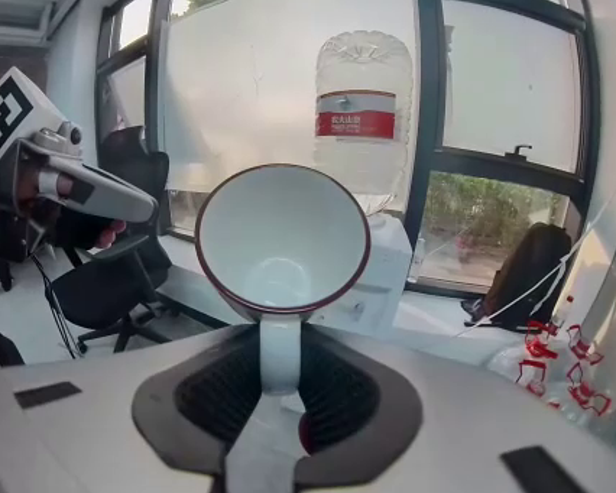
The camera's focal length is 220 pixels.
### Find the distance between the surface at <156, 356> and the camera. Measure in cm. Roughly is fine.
6

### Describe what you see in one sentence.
My gripper is holding a white cup with a dark rim by its handle, in a room with a large water bottle on a dispenser, black office chairs and windows.

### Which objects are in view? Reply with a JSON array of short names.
["white cup", "large water bottle", "water dispenser", "office chair", "black backpack", "clear bottles with red handles", "windows", "handheld device"]

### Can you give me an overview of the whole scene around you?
I'm in a bright, office-like room with dark-framed windows, and greenery shows through one of them. A white cup is held in my gripper in front of a water dispenser topped by a big clear bottle with a red and white label. There is a black office chair and a handheld device to the left, and a dark bag and clear bottles with red handles to the right.

